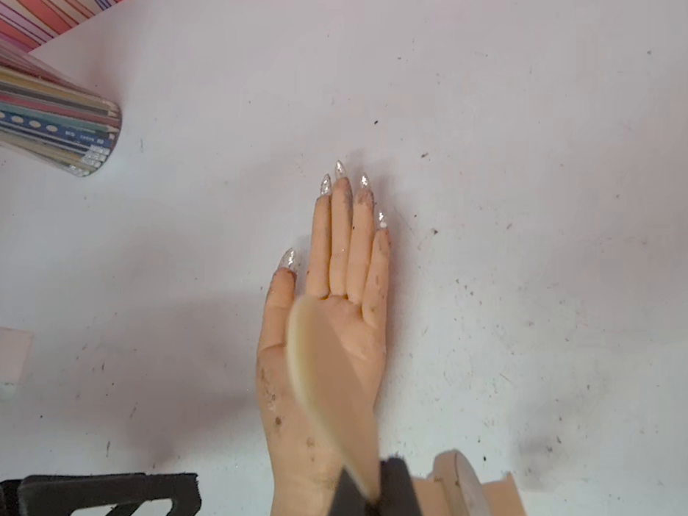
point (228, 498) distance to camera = 35.0 centimetres
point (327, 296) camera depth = 32.4 centimetres
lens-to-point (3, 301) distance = 55.9 centimetres
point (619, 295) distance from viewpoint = 24.6 centimetres
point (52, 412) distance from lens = 47.0 centimetres
